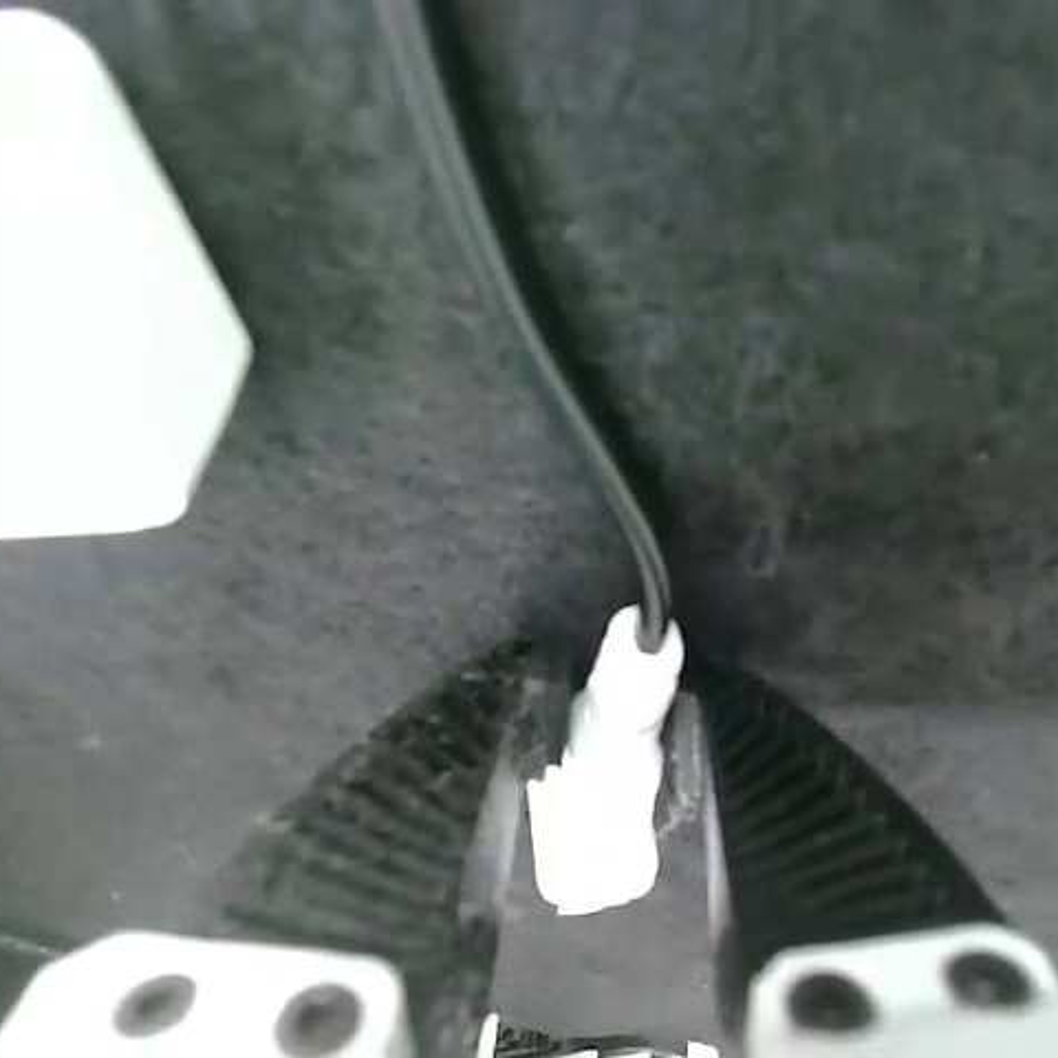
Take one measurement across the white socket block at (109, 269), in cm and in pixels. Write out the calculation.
Physical size ≈ 3.2 cm
Edge pixels: (109, 76), (109, 532)
Size in the image = 532 − 76 = 456 px
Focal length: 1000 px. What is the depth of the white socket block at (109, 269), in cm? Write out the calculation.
Depth = focal length × physical size / size in the image = 1000 × 3.2 / 456 = 7.0 cm
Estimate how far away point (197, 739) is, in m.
0.149
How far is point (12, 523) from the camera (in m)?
0.075
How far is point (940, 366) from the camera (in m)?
0.074
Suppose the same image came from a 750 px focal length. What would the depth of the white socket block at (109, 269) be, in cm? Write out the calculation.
Depth = focal length × physical size / size in the image = 750 × 3.2 / 456 = 5.3 cm
